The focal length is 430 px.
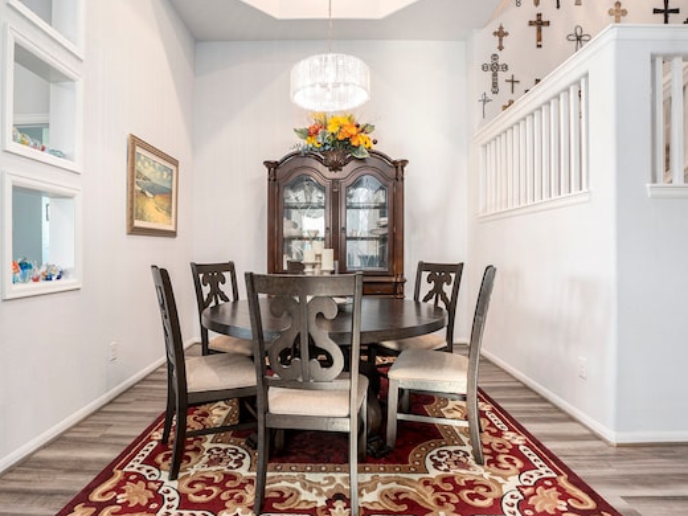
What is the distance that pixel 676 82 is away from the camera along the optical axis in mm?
2286

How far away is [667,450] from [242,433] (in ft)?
6.95

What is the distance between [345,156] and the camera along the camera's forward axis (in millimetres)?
3728

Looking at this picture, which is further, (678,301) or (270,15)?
(270,15)

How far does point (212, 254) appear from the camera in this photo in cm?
442

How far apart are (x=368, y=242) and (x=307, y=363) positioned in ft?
8.33

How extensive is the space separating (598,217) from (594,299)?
0.45 meters

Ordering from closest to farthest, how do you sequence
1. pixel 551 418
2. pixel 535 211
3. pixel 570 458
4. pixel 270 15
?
1. pixel 570 458
2. pixel 551 418
3. pixel 535 211
4. pixel 270 15

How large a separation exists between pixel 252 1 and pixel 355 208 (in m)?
2.01

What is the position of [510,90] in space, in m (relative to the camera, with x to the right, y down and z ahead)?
(1.61, -1.63, 4.29)

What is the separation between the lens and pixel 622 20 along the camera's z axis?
4.34 metres

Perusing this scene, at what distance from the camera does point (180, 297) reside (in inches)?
160

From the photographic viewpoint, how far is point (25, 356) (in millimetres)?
1992

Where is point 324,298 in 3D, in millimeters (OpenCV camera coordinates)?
(-70, 144, 1535)

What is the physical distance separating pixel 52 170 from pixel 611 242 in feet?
9.57

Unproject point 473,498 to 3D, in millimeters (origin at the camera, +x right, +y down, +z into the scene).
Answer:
(511, 956, 1744)

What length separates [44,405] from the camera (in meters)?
2.12

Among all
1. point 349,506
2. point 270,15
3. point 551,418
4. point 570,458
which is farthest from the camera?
point 270,15

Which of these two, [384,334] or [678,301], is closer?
[384,334]

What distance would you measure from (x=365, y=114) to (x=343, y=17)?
2.96 ft

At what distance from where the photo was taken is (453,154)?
4.47 metres

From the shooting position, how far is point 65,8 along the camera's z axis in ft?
7.71
